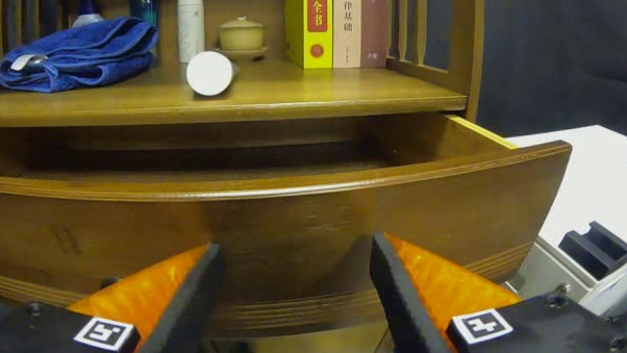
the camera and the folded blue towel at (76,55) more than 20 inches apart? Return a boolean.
false
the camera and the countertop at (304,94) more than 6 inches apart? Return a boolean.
true
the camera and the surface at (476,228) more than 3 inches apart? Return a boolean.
true
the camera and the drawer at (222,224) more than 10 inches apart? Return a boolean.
false
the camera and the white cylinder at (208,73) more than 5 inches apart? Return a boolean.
true
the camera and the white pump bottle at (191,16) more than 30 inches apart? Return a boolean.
false
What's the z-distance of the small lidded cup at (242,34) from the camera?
About 18.0 inches.
